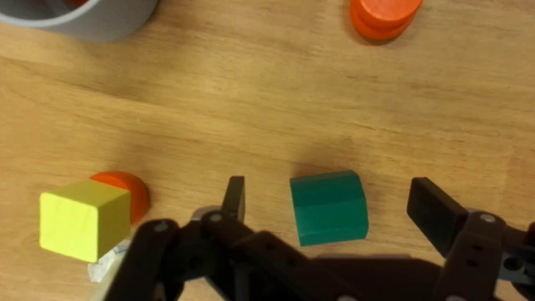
The green block at (327,193) is roughly 3.7 cm across.
